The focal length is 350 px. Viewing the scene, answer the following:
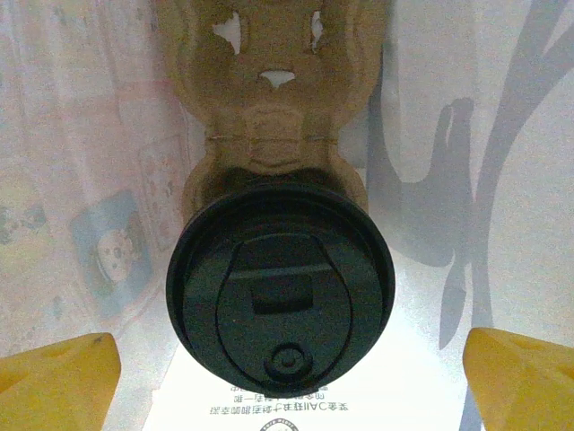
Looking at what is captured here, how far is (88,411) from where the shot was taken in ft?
0.267

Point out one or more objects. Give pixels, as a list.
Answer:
- cup (280, 287)
- cardboard carrier (270, 100)

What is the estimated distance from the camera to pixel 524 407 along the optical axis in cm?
7.2

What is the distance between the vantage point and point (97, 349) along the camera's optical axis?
0.085m

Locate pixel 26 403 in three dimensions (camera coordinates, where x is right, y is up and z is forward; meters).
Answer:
(-0.048, -0.034, 0.063)

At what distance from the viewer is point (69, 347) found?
82 mm

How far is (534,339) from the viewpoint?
8.2 cm

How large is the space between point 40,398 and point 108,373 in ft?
0.077

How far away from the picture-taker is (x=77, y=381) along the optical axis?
7.8cm

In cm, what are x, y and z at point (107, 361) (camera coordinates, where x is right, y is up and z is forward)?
(-4.7, -3.8, 9.0)

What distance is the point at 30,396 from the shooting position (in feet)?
0.211

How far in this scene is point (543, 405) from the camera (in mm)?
67
